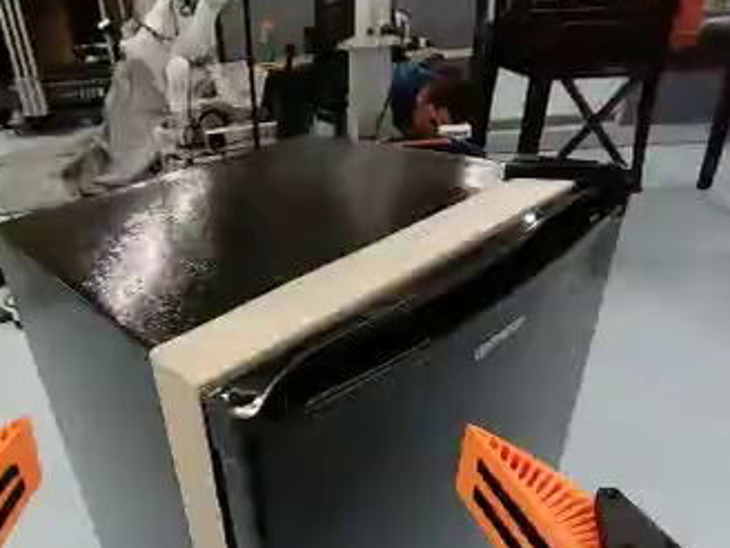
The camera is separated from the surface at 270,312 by 324mm.
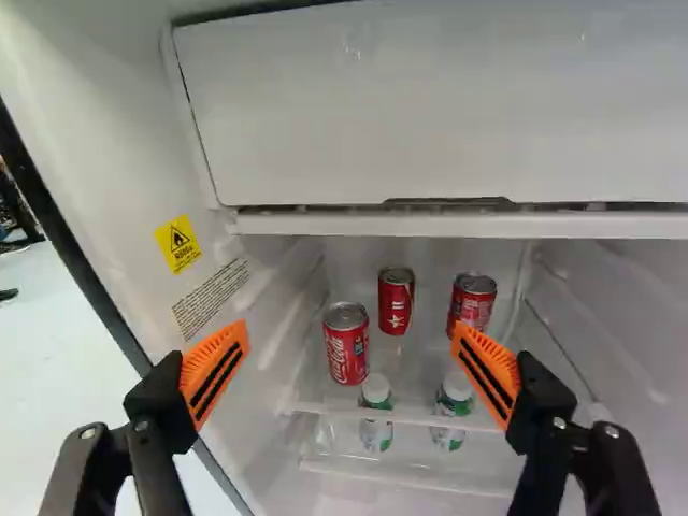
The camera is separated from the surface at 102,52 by 121mm.
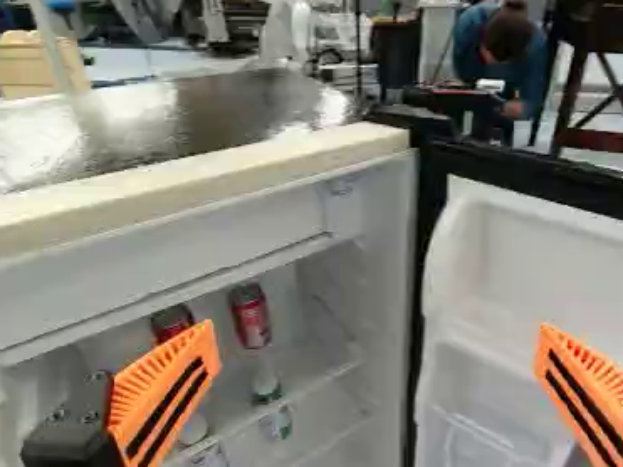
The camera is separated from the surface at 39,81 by 3181mm.
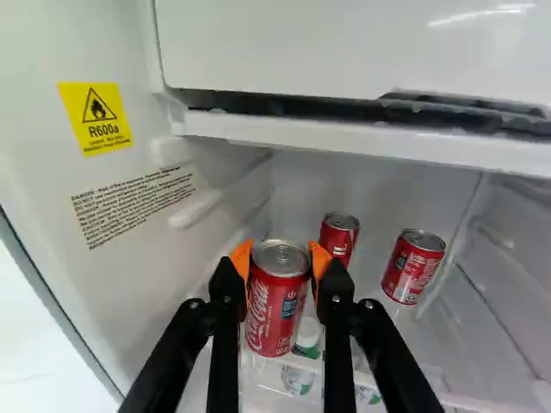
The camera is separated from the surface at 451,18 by 86mm.
